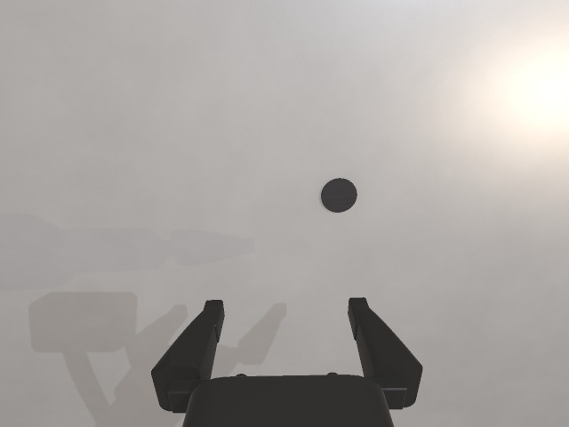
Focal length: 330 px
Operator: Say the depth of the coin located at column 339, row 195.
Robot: Its depth is about 0.219m.
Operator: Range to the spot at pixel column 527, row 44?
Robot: Roughly 0.187m from the viewpoint.
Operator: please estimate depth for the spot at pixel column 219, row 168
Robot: It's about 0.211m away.
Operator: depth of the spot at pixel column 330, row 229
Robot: Estimated at 0.231m.
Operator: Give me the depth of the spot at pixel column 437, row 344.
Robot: It's 0.279m away.
